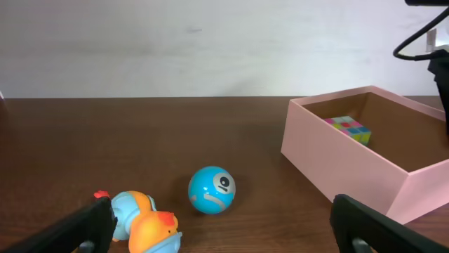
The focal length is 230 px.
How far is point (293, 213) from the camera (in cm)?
29.3
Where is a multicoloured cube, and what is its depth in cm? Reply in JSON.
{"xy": [345, 124], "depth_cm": 38.1}
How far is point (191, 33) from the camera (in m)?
0.537
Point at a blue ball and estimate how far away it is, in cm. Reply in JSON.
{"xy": [211, 185], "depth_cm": 26.0}
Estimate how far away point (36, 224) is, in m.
0.273
